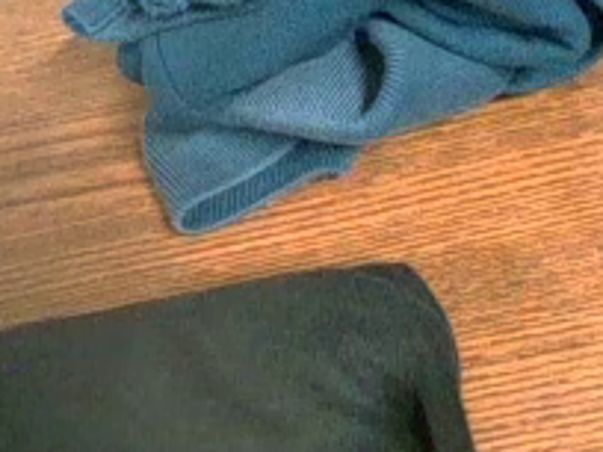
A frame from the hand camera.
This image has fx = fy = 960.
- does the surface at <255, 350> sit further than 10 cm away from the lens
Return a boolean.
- True
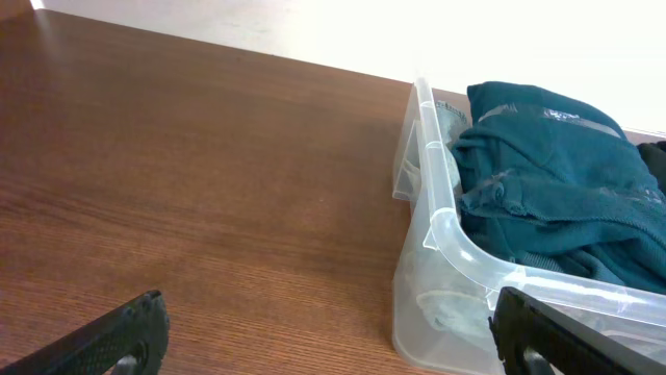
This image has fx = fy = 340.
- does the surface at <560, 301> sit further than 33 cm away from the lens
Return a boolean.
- False
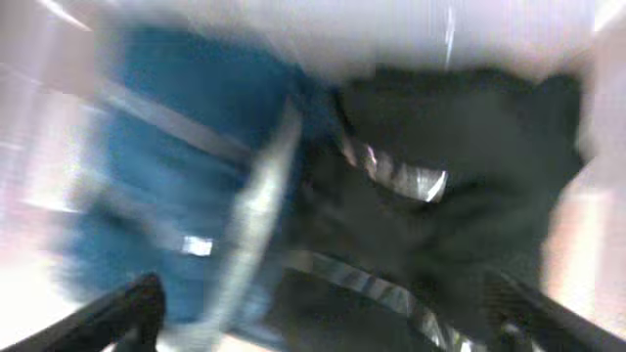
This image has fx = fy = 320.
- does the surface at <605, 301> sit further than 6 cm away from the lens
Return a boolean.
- True
